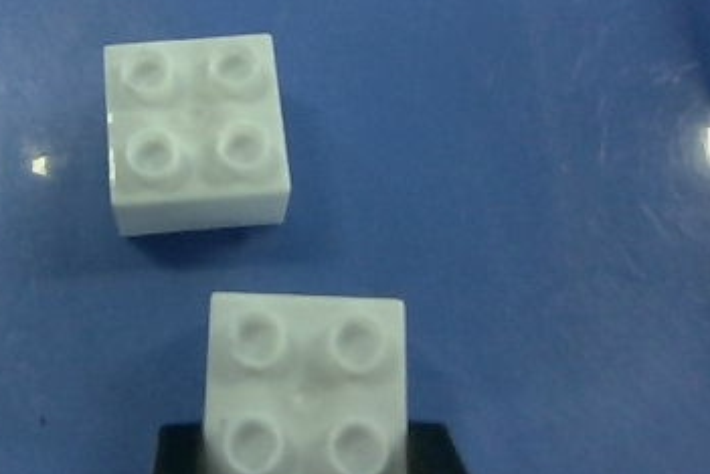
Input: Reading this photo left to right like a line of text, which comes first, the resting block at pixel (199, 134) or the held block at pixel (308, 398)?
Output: The resting block.
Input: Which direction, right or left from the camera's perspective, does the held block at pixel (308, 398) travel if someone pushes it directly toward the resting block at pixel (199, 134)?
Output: Left.
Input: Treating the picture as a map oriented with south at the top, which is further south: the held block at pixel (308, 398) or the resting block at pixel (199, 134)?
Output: The resting block.
